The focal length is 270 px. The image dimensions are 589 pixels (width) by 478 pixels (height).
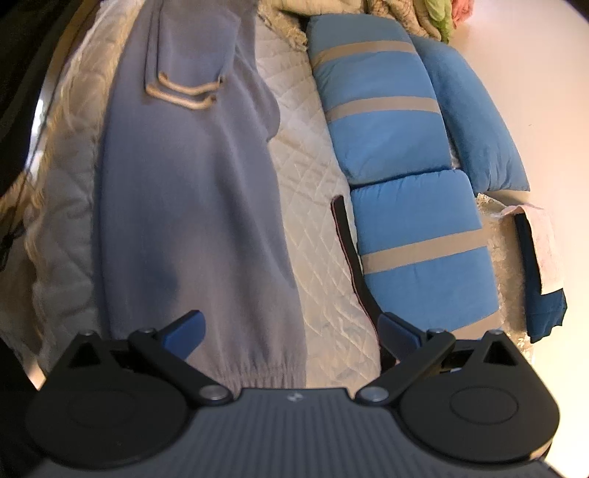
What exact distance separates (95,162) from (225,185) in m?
0.121

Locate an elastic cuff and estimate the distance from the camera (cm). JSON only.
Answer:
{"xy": [266, 373], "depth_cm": 20.9}

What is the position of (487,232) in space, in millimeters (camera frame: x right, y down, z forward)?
(553, -44, 631)

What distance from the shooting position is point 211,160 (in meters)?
0.235

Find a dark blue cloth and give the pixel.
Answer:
(546,299)

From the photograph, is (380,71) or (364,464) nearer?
(364,464)

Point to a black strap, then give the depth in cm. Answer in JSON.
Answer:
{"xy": [350, 250], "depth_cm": 56.9}

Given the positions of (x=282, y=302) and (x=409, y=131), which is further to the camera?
(x=409, y=131)

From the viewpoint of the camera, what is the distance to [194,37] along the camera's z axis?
24.8 centimetres

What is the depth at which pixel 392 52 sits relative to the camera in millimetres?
610

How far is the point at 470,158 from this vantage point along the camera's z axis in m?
0.637

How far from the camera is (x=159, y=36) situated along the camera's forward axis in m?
0.212

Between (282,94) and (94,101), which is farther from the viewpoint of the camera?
(282,94)

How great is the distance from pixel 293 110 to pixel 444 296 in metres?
0.525

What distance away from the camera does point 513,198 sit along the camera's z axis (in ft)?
2.304

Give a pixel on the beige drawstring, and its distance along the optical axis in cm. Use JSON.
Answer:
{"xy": [178, 100], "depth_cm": 21.7}

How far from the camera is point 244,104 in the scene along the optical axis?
11.44 inches

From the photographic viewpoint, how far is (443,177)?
0.599 meters

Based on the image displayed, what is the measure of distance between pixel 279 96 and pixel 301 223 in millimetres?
264

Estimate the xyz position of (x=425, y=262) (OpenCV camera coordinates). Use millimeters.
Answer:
(301, 34, 569)

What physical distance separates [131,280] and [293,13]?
3.107 ft
